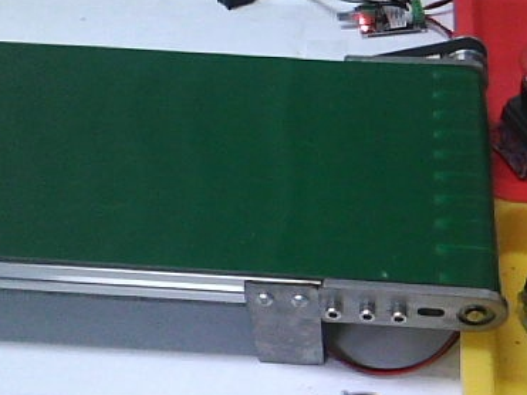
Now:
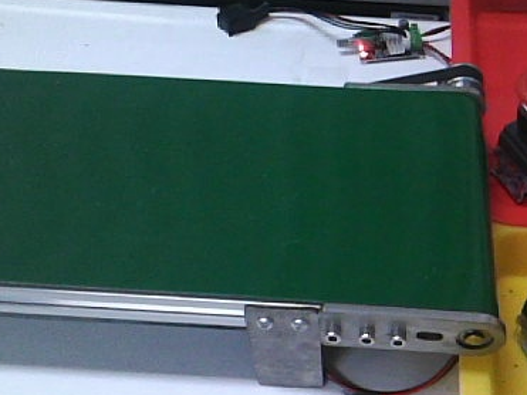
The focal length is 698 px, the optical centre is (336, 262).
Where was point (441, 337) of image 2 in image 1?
[442, 313]
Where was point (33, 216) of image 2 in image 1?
[31, 192]
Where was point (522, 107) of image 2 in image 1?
[525, 80]
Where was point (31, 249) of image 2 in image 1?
[30, 225]
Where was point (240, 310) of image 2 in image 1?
[240, 286]
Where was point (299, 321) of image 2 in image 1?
[299, 297]
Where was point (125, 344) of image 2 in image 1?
[126, 321]
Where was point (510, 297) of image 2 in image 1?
[512, 274]
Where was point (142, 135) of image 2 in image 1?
[141, 110]
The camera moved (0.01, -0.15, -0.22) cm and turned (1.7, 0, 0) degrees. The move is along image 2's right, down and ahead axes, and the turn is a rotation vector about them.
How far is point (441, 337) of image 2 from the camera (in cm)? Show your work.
In image 1: (442, 313)
Lens distortion: small
With the camera's turn undone = (442, 313) rotated by (-1.7, 0, 0) degrees = (442, 334)
Shift in y = 334 - 337 = -3 px, too small to triangulate
Estimated depth ≈ 30.6 cm
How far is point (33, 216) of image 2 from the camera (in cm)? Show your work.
In image 1: (31, 192)
Lens distortion: small
With the camera's turn undone = (31, 192) rotated by (-1.7, 0, 0) degrees = (32, 213)
Shift in y = 213 - 216 = -3 px, too small to triangulate
Estimated depth ≈ 33.2 cm
